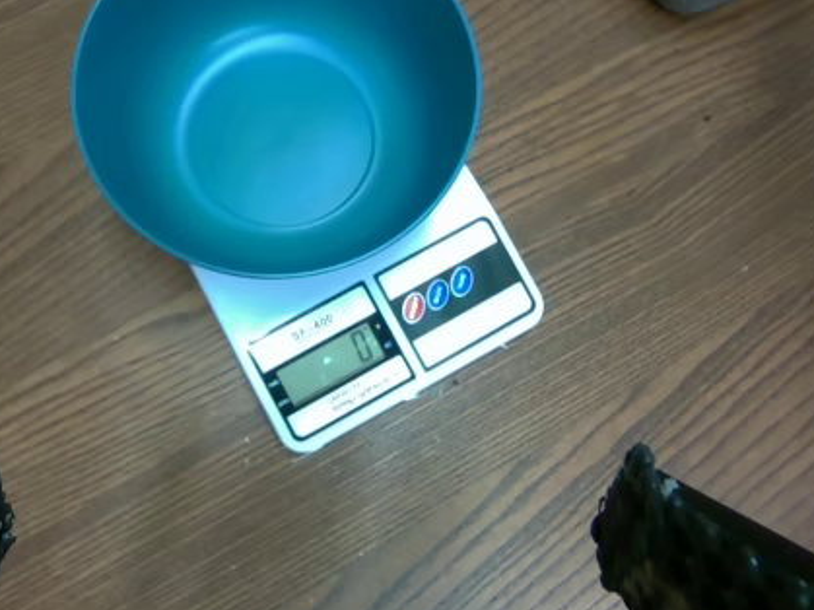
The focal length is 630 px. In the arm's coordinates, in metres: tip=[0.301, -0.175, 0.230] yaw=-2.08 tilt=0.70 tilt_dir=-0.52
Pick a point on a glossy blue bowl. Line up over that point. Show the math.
Glossy blue bowl: at (276, 80)
Where the gripper would land: (307, 445)
Error right in the image ~ -0.019 m
Error up in the image ~ 0.184 m
Image right, in the arm's axes = (cos(yaw), sin(yaw)) = (cos(-2.08), sin(-2.08)) = (-0.487, -0.873)
Image up, in the arm's axes = (-sin(yaw), cos(yaw)) = (0.873, -0.487)
Move = error right * image right + error up * image up = -0.019 * (-0.487, -0.873) + 0.184 * (0.873, -0.487) = (0.170, -0.073) m
Target = tip + move = (0.301, -0.175) + (0.170, -0.073) = (0.471, -0.248) m
Distance to move = sqrt(0.170**2 + (-0.073)**2) = 0.185 m
Lined up before the move (within 0.02 m)? 0.185 >= 0.02, so no
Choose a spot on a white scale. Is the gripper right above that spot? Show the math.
White scale: at (354, 335)
Where the gripper would land: (307, 445)
Error right in the image ~ 0.023 m
Error up in the image ~ 0.054 m
Image right, in the arm's axes = (cos(yaw), sin(yaw)) = (cos(-2.08), sin(-2.08)) = (-0.487, -0.873)
Image up, in the arm's axes = (-sin(yaw), cos(yaw)) = (0.873, -0.487)
Move = error right * image right + error up * image up = 0.023 * (-0.487, -0.873) + 0.054 * (0.873, -0.487) = (0.036, -0.046) m
Target = tip + move = (0.301, -0.175) + (0.036, -0.046) = (0.337, -0.221) m
Distance to move = sqrt(0.036**2 + (-0.046)**2) = 0.058 m
Lined up (within 0.02 m)? 0.058 >= 0.02, so no
